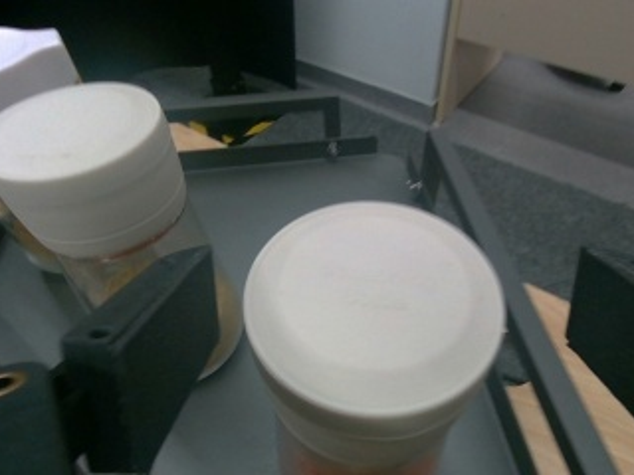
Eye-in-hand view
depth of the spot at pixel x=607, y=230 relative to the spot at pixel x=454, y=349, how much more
Estimated 1.186 m.
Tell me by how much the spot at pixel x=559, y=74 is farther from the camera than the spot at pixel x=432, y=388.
Looks like 1.847 m.
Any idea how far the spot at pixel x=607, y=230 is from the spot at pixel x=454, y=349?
They're about 1.482 m apart.
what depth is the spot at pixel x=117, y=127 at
The depth is 0.148 m.
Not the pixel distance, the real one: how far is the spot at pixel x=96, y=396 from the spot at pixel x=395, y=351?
approx 0.058 m
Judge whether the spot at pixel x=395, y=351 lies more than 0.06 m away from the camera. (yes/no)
yes
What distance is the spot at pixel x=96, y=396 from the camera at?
Around 0.064 m.
